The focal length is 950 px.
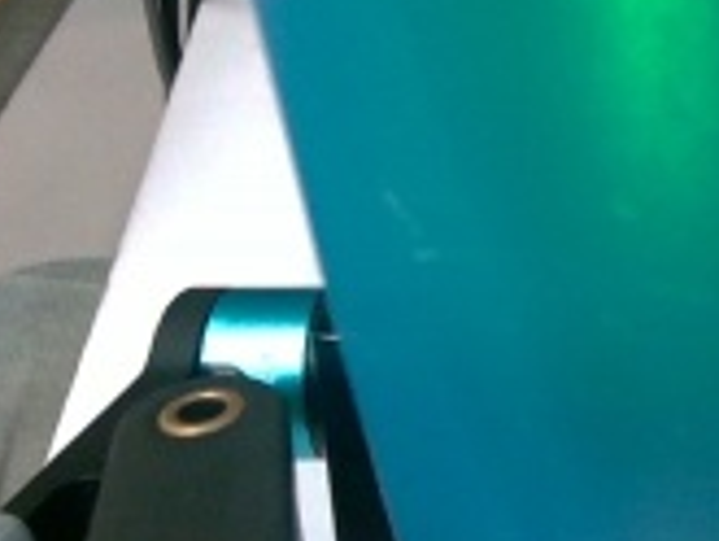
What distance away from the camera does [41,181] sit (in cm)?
140.2

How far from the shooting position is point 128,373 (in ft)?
0.805

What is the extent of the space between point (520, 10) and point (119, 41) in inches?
63.84

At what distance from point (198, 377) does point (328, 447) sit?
14 millimetres

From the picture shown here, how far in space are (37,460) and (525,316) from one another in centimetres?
35.5

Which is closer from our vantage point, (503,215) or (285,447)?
(503,215)

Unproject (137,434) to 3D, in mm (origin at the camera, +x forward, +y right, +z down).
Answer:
(77, -16, 12)

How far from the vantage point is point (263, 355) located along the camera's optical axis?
89 mm

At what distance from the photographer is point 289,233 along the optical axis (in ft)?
0.865

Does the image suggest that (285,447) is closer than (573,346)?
No

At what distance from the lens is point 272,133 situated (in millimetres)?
290

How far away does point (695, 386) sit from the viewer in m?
0.051

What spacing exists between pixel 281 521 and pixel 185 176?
8.91 inches

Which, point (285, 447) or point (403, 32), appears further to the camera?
point (285, 447)

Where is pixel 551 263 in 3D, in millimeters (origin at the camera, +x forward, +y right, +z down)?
(49, 10, 0)

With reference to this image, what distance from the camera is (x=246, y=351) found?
9.0cm

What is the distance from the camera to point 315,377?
0.089 metres

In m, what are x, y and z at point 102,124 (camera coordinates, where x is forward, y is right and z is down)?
(1.457, -0.355, -0.213)

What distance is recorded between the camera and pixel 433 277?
54mm

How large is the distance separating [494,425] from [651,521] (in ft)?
0.039

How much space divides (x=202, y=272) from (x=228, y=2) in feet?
0.391
